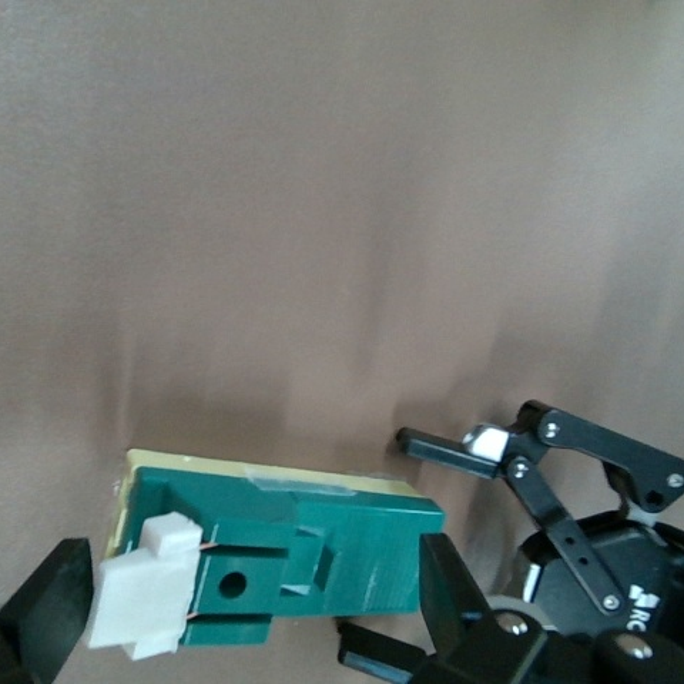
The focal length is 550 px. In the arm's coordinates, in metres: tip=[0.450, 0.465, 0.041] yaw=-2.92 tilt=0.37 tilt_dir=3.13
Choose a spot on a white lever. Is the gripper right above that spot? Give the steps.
White lever: at (141, 590)
Spot straight below the gripper: (257, 545)
Gap right in the image ≈ -0.034 m
Gap up in the image ≈ -0.002 m
Image right, in the arm's axes = (cos(yaw), sin(yaw)) = (cos(-2.92), sin(-2.92)) = (-0.976, -0.220)
Image up, in the arm's axes = (-sin(yaw), cos(yaw)) = (0.220, -0.976)
Move = gap right · image right + gap up · image up = -0.034 · (-0.976, -0.220) + (-0.002) · (0.220, -0.976) = (0.033, 0.009) m
Goal = tip + move = (0.450, 0.465) + (0.033, 0.009) = (0.483, 0.474) m
Distance to move = √(0.033² + 0.009²) = 0.034 m
Lined up (within 0.02 m)? 0.034 ≥ 0.02, so no
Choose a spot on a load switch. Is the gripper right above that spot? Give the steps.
Load switch: at (291, 572)
Spot straight below the gripper: (257, 545)
Gap right in the image ≈ 0.015 m
Gap up in the image ≈ -0.020 m
Image right, in the arm's axes = (cos(yaw), sin(yaw)) = (cos(-2.92), sin(-2.92)) = (-0.976, -0.220)
Image up, in the arm's axes = (-sin(yaw), cos(yaw)) = (0.220, -0.976)
Move = gap right · image right + gap up · image up = 0.015 · (-0.976, -0.220) + (-0.020) · (0.220, -0.976) = (-0.019, 0.016) m
Goal = tip + move = (0.450, 0.465) + (-0.019, 0.016) = (0.431, 0.481) m
Distance to move = √((-0.019)² + 0.016²) = 0.025 m
Lined up (within 0.02 m)? 0.025 ≥ 0.02, so no
